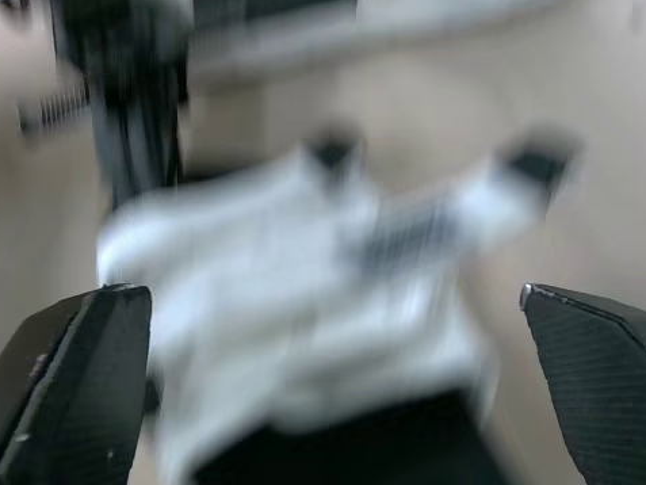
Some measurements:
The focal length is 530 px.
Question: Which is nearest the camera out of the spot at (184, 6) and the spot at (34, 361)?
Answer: The spot at (34, 361).

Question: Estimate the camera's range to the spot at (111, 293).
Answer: 8.2 centimeters.

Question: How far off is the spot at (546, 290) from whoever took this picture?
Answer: 10.0 centimeters.

